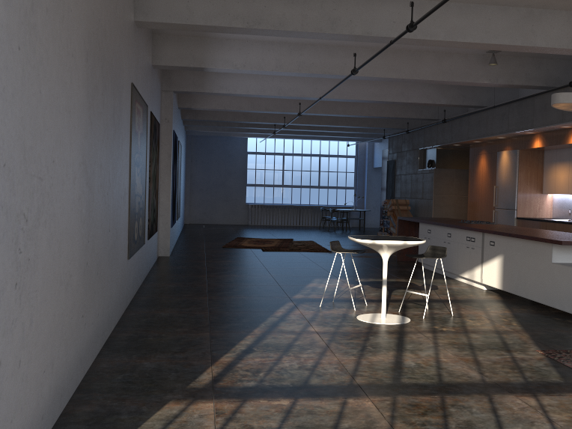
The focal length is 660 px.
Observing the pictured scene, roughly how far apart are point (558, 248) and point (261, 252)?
8.23 meters

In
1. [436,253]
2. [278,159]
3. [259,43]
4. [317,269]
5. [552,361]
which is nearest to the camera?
[552,361]

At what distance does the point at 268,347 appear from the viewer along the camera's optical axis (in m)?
6.17

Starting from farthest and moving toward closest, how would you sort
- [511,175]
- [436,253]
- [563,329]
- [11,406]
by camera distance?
[511,175]
[436,253]
[563,329]
[11,406]

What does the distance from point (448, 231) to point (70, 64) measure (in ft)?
28.3

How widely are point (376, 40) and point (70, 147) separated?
5371 mm

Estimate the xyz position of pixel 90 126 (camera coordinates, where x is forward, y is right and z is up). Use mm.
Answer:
(5113, -1500, 677)

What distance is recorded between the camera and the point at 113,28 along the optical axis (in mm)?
6261

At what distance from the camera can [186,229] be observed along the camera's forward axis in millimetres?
23161

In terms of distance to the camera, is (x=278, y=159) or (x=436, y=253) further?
(x=278, y=159)

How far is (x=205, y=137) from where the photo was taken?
26.9 metres

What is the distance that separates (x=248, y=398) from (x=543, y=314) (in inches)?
197

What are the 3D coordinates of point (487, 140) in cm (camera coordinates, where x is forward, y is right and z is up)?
(1480, 452, 167)

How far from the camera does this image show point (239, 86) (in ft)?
46.0

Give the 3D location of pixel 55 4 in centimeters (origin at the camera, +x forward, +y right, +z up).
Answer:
(382, -132, 120)

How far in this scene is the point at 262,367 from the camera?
549 cm

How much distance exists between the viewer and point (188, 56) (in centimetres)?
1102

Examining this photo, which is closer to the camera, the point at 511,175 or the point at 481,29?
the point at 481,29

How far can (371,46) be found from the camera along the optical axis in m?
11.3

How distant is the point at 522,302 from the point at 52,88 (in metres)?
7.37

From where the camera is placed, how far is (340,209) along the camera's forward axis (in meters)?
25.6

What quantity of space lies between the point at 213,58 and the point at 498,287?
5852 mm

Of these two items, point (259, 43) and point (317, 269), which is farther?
point (317, 269)
